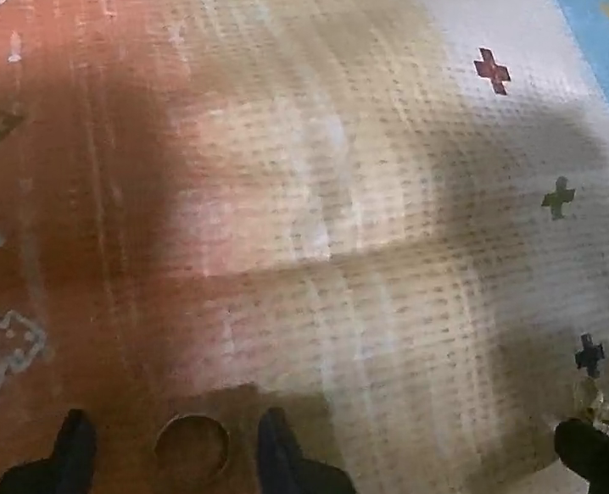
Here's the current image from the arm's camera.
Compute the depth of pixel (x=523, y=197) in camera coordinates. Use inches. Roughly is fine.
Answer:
Approx. 7 in
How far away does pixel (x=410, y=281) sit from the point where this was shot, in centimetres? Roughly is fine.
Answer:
Approx. 15 cm
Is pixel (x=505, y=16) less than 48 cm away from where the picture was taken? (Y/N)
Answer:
Y
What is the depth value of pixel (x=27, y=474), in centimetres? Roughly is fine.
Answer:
Approx. 8 cm
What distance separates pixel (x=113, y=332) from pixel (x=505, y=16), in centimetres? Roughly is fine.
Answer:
Approx. 21 cm
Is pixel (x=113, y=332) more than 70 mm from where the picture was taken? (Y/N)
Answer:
Y
